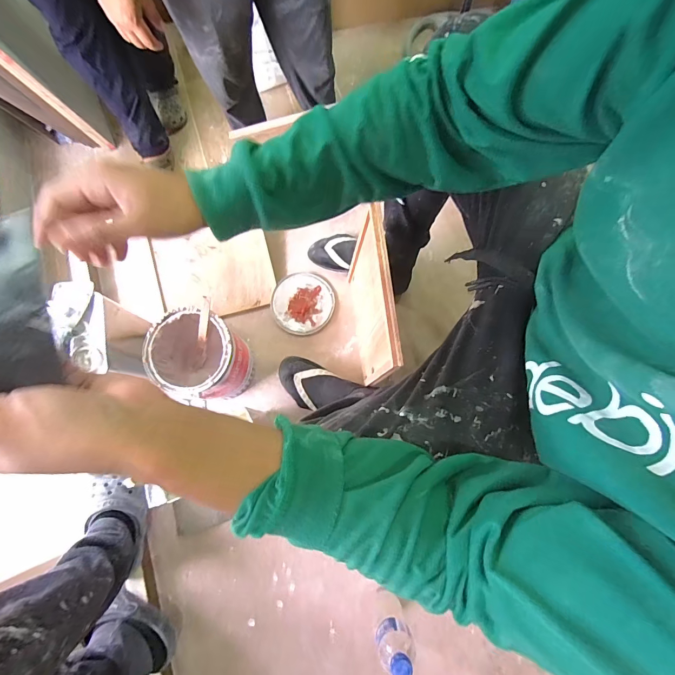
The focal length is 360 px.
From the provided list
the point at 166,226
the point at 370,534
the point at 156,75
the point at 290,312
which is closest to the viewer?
the point at 370,534

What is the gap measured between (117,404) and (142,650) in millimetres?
668

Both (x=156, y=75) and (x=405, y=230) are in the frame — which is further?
(x=156, y=75)

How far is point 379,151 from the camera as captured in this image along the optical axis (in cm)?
33.9

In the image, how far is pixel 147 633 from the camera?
0.629m

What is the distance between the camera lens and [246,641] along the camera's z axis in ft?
2.282

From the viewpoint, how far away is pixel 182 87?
130.4 cm

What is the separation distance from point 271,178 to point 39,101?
1208mm

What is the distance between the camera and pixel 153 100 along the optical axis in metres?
1.227

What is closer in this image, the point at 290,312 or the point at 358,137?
the point at 358,137

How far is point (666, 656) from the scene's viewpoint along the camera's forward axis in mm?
168

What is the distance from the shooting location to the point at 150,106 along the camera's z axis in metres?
1.221

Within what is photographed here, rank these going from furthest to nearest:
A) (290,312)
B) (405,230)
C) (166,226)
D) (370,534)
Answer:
(290,312) → (405,230) → (166,226) → (370,534)

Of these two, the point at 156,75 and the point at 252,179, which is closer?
the point at 252,179

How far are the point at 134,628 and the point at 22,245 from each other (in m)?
0.726

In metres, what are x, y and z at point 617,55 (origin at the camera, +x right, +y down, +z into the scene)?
(0.165, -0.166, 0.210)

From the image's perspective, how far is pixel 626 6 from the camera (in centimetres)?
19.5

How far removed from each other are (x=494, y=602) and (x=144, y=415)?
0.850 feet

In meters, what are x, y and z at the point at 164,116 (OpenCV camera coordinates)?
(-0.614, -0.785, 1.262)

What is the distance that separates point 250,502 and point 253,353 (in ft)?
2.045

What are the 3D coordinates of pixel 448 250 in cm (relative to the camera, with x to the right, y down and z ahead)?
(28.8, -22.6, 92.9)

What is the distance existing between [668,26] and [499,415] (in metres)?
0.318

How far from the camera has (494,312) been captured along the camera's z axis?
1.429ft
